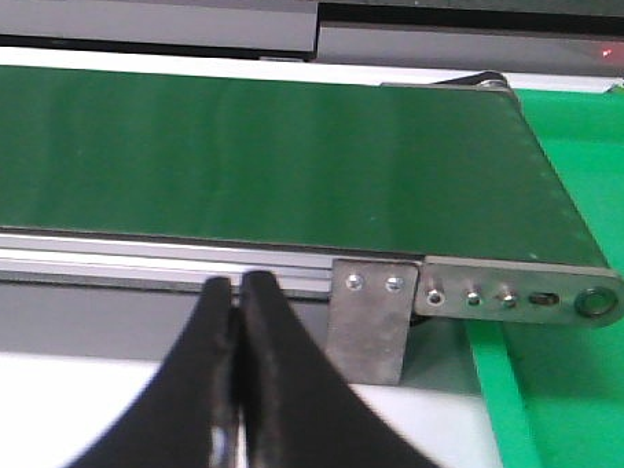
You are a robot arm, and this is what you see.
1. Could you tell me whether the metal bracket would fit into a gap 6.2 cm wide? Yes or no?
yes
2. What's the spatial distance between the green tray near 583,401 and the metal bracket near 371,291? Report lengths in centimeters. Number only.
10.9
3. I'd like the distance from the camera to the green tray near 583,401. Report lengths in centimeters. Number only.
29.4
